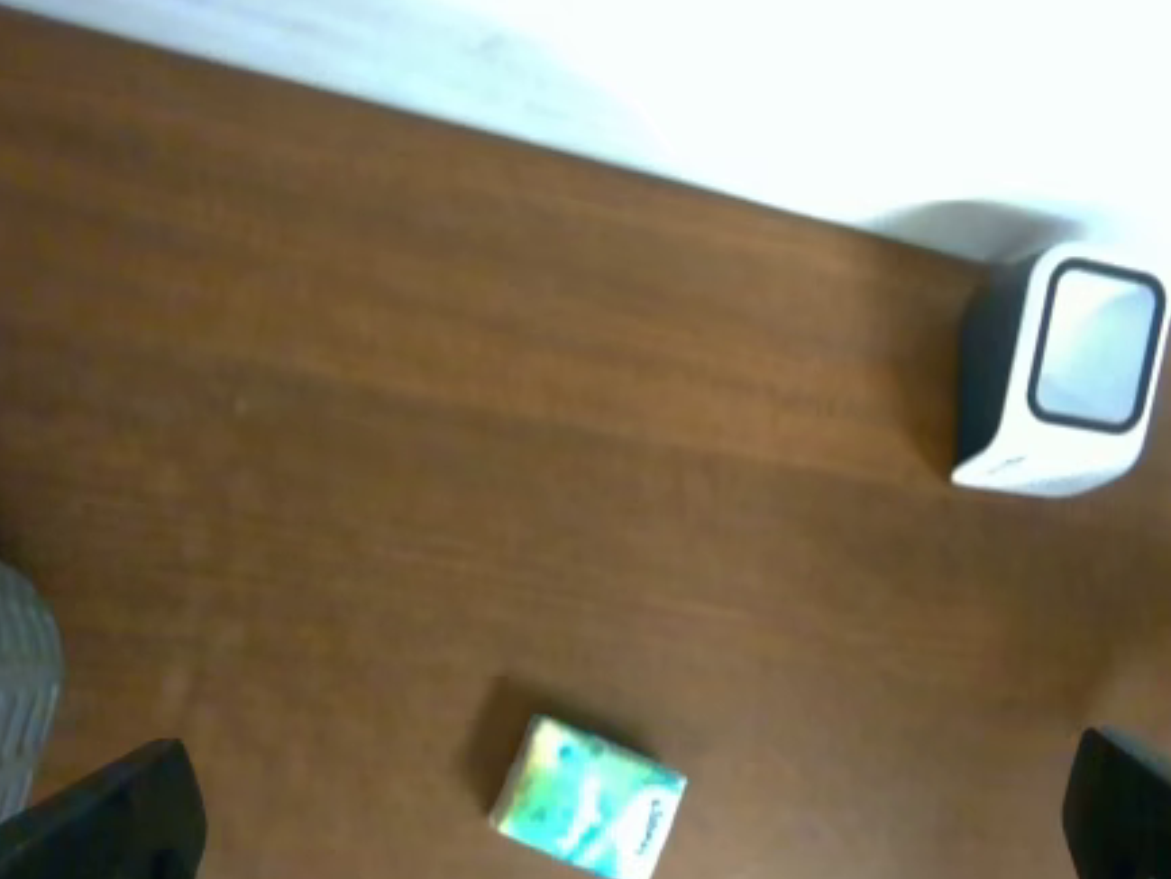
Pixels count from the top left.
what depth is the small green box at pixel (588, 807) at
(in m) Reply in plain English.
Maybe 0.388 m.
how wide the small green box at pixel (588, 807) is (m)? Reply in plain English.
Somewhere near 0.075 m.
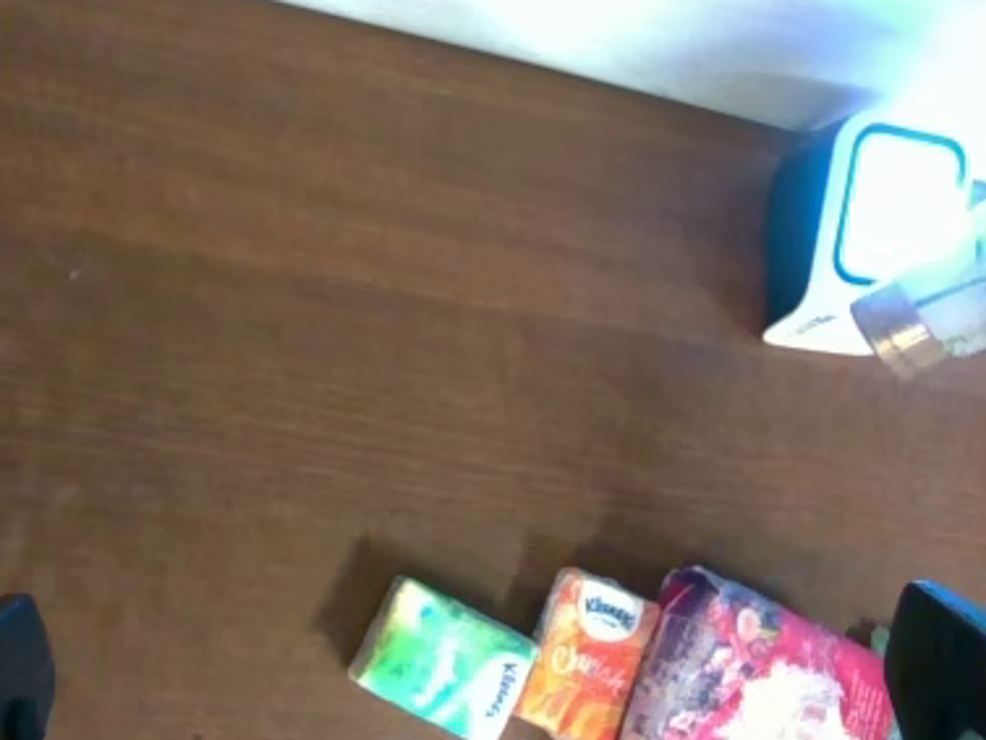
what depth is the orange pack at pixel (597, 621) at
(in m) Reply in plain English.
Maybe 0.422 m.
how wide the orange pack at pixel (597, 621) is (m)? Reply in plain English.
Somewhere near 0.051 m.
